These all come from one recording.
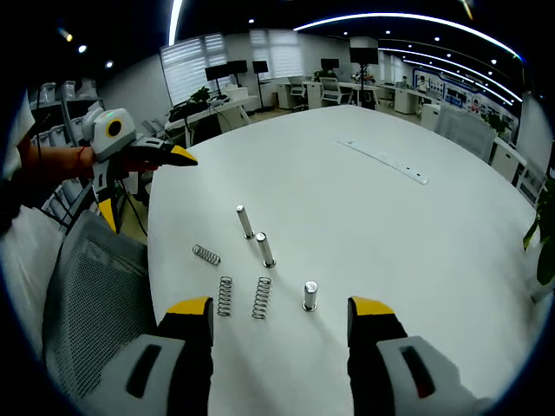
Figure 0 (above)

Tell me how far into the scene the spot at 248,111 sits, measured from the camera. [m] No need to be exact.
4.20 meters
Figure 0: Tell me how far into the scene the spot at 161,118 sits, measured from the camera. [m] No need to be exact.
3.19 meters
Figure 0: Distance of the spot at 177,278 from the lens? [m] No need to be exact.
0.24 meters
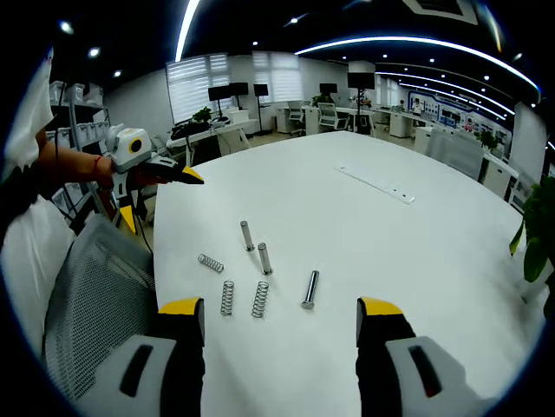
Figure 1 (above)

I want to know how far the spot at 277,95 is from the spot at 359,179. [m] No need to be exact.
5.09 meters
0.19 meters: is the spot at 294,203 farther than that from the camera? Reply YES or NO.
YES
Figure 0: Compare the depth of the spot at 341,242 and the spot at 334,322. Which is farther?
the spot at 341,242
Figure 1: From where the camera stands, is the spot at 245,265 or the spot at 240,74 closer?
the spot at 245,265
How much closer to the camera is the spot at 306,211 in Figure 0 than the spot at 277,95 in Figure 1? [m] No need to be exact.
4.07 meters
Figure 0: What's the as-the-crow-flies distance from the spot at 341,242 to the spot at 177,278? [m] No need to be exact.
0.26 meters
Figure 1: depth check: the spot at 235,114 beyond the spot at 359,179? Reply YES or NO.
YES
